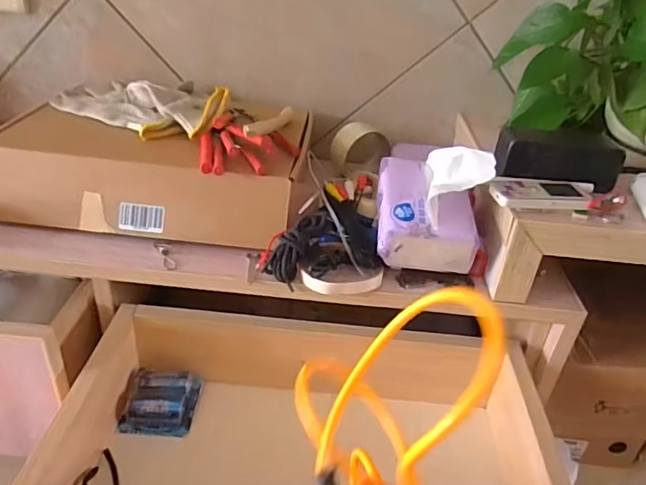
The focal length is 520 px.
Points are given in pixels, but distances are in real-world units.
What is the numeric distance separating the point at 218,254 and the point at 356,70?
37.9 cm

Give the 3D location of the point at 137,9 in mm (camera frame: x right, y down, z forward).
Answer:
(-268, -338, 761)

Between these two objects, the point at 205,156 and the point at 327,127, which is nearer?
the point at 205,156

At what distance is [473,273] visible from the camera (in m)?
0.602

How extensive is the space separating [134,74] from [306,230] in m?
0.435

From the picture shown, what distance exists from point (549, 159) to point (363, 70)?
34.1cm

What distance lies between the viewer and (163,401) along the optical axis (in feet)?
1.923

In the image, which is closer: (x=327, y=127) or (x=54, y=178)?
(x=54, y=178)

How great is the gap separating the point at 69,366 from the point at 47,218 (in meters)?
0.167

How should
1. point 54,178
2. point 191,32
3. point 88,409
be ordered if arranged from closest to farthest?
point 88,409
point 54,178
point 191,32

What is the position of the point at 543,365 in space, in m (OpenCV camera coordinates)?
(0.262, 0.146, 0.610)

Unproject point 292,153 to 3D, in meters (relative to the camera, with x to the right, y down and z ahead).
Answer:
(-0.036, -0.107, 0.629)

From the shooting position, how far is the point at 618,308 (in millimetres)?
767

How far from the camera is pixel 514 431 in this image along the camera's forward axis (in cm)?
55.9

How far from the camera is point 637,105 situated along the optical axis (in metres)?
0.571

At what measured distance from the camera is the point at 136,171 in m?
0.584

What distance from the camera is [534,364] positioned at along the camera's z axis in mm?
618

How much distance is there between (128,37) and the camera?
2.553 feet

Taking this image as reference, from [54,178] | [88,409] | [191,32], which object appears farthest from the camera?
[191,32]

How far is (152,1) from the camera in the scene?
75.3 centimetres

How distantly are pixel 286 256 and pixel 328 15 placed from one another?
40.7 centimetres

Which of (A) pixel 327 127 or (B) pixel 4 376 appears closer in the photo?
(B) pixel 4 376

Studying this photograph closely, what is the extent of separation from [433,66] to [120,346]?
0.578 metres
